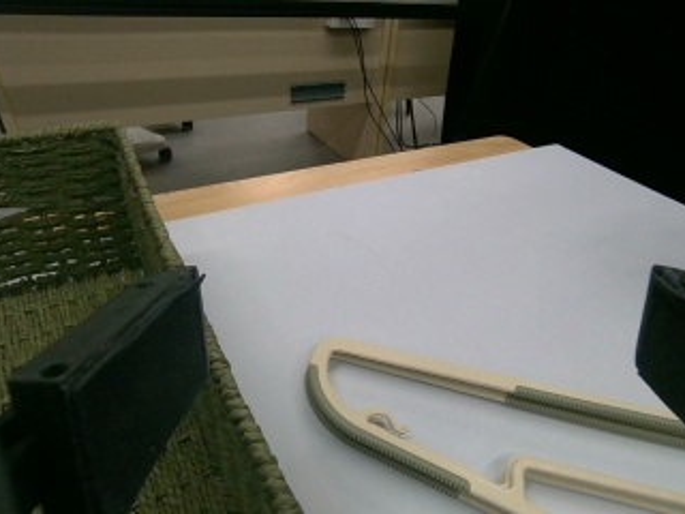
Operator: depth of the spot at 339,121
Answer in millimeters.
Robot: The distance between the lens and the spot at 339,121 is 2013 millimeters.
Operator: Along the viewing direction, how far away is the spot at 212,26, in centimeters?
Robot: In this image, the depth of the spot at 212,26 is roughly 135.0 centimeters.
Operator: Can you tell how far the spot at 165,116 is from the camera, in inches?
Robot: The spot at 165,116 is at a depth of 56.0 inches.
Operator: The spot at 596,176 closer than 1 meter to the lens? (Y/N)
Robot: Y
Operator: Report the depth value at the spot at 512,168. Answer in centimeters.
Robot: The camera sees the spot at 512,168 at a depth of 62.2 centimeters.
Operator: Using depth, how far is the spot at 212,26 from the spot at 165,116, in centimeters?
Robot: The estimated distance from the spot at 165,116 to the spot at 212,26 is 29.5 centimeters.
